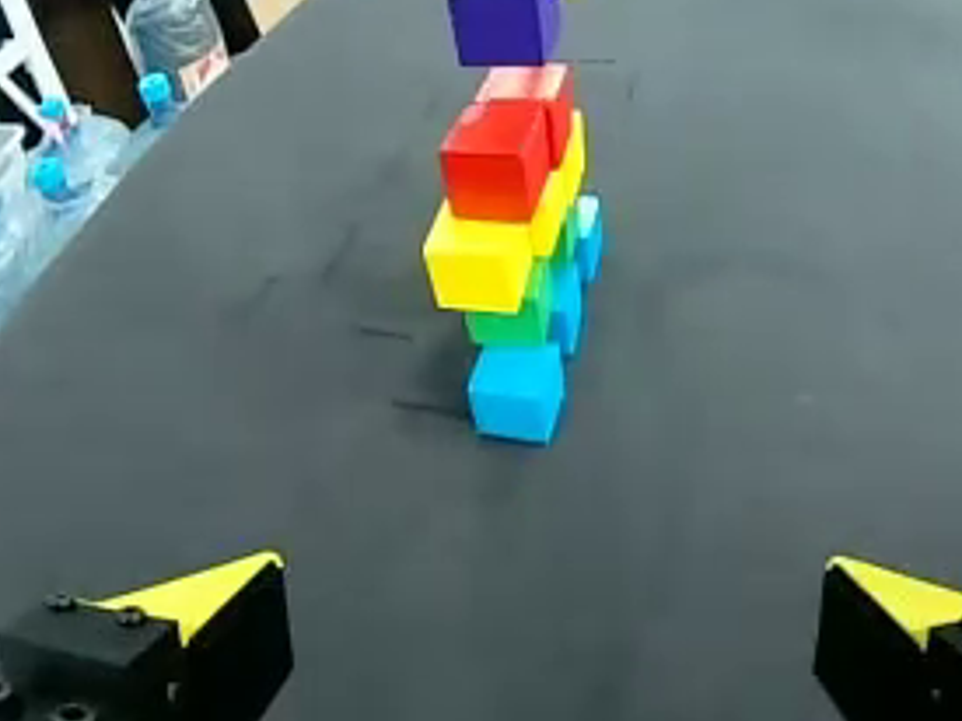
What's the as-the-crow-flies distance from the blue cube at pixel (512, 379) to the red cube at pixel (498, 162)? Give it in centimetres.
From the blue cube at pixel (512, 379) to the red cube at pixel (498, 162) it is 8.8 cm.
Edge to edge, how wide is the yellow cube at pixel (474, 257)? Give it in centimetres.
To grasp the yellow cube at pixel (474, 257), the gripper must open about 3.5 cm.
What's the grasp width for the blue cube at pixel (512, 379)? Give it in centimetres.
The blue cube at pixel (512, 379) measures 3.5 cm across.
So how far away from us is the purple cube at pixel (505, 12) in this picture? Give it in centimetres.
The distance from the camera to the purple cube at pixel (505, 12) is 22.8 cm.
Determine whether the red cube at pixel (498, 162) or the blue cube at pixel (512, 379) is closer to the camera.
For the red cube at pixel (498, 162) versus the blue cube at pixel (512, 379), closer to the camera is the red cube.
